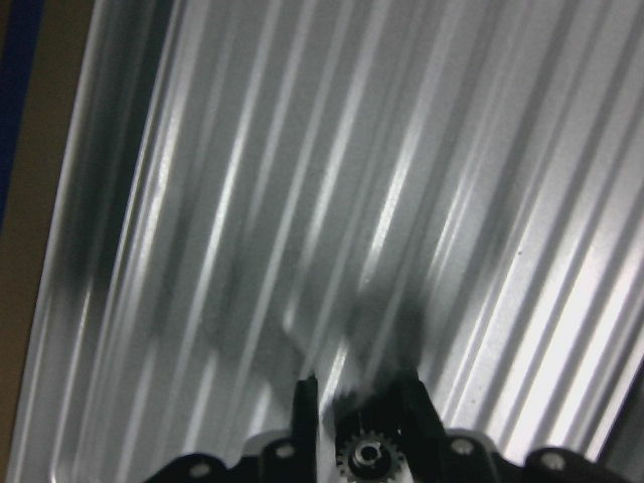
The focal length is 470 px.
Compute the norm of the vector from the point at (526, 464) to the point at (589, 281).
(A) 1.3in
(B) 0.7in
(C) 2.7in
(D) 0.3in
C
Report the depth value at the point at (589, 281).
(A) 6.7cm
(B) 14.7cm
B
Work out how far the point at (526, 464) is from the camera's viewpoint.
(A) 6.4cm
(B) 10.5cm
B
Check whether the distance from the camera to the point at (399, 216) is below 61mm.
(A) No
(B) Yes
A
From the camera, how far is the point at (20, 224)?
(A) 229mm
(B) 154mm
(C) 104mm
B
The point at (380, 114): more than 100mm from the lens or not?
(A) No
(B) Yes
B
